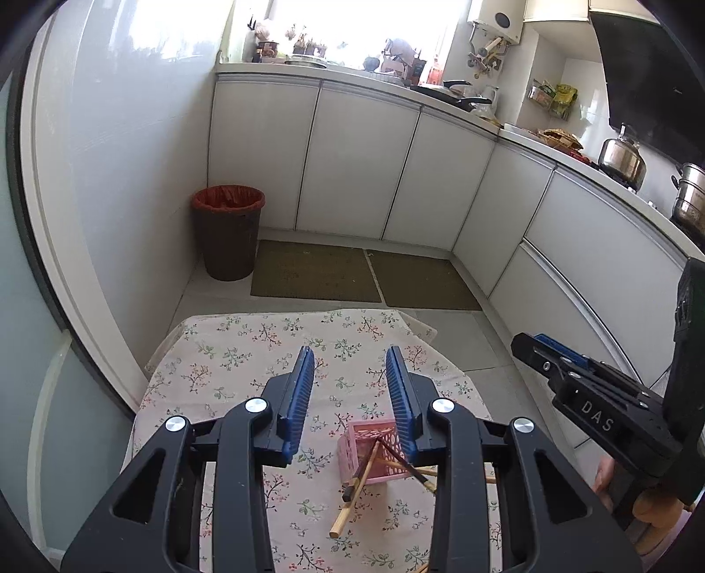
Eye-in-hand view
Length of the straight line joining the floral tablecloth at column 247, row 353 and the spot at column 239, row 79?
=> 36.8 in
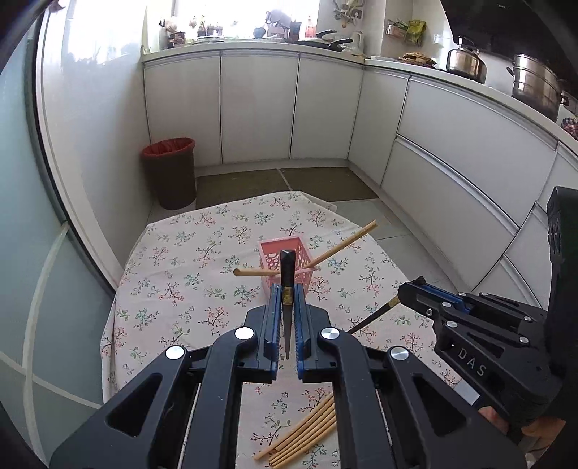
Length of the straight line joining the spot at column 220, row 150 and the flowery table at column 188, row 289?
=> 38.1 in
